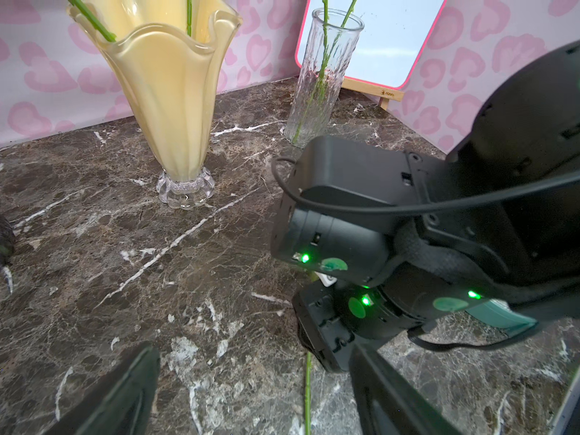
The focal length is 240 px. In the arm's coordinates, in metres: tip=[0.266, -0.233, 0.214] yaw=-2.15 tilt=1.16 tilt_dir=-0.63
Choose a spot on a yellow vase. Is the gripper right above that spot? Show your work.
Yellow vase: at (170, 113)
Going straight down, the gripper lands at: (234, 400)
Error right in the image ≈ -0.083 m
Error up in the image ≈ 0.216 m
Image right, in the arm's axes = (cos(yaw), sin(yaw)) = (cos(-2.15), sin(-2.15)) = (-0.547, -0.837)
Image up, in the arm's axes = (-sin(yaw), cos(yaw)) = (0.837, -0.547)
Move = error right · image right + error up · image up = -0.083 · (-0.547, -0.837) + 0.216 · (0.837, -0.547) = (0.226, -0.049) m
Goal = tip + move = (0.266, -0.233) + (0.226, -0.049) = (0.492, -0.282) m
Length of the move = √(0.226² + (-0.049)²) = 0.231 m
Lined up (within 0.02 m)? 0.231 ≥ 0.02, so no
